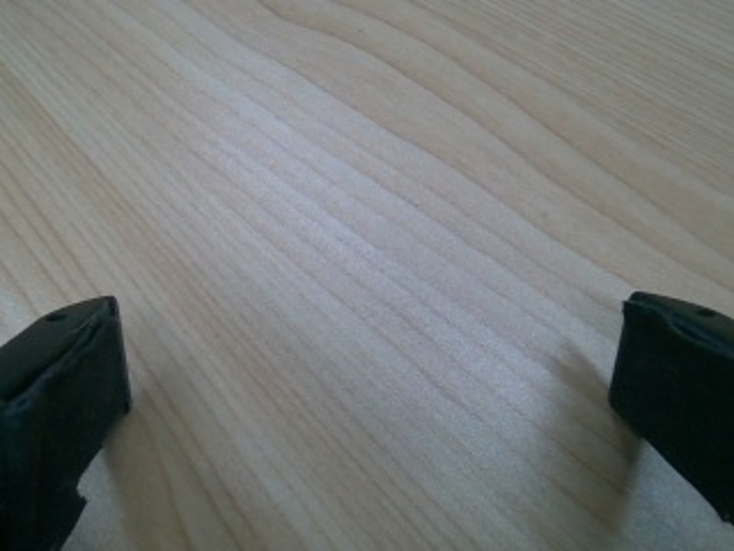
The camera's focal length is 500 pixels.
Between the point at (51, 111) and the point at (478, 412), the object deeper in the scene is the point at (51, 111).
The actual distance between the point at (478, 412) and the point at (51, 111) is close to 0.13 m.
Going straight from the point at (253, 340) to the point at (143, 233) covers 0.04 m.
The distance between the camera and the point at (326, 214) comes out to 0.11 m.
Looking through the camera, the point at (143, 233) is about 0.11 m away.
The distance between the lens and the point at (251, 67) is 0.13 m.
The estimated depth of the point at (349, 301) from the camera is 0.11 m.
